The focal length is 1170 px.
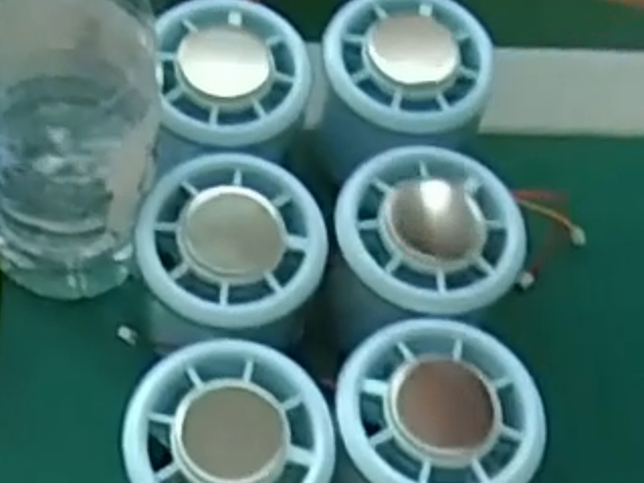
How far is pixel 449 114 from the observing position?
1.270ft

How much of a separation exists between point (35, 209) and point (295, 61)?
0.099 meters

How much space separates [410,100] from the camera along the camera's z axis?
38.6 centimetres

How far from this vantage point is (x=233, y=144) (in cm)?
37.2

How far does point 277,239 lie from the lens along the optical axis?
0.353 m

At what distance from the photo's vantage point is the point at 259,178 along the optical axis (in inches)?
14.42

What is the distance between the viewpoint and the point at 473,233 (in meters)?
0.361

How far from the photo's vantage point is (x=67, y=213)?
38.2cm

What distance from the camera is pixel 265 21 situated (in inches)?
15.46

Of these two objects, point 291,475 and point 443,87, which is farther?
point 443,87

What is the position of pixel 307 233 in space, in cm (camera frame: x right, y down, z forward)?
(-0.4, -0.3, 35.6)

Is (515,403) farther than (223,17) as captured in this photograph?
No

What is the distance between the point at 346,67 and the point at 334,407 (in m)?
0.118

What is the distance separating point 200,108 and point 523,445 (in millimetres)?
144

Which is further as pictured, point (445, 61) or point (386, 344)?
point (445, 61)

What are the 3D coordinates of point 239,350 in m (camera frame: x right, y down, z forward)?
(-0.024, 0.031, 0.337)

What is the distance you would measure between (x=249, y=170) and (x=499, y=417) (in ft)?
0.347

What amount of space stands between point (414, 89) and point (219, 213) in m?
0.082

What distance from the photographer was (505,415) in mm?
338

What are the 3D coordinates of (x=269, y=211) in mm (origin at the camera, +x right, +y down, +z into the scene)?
(-16, -9, 354)

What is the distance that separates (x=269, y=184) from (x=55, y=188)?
0.073m
